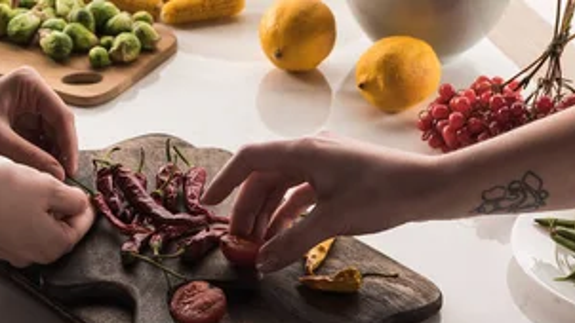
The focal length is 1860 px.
Would the whole yellow lemon at (398, 73) go between two walls 0.12 feet apart?
nope

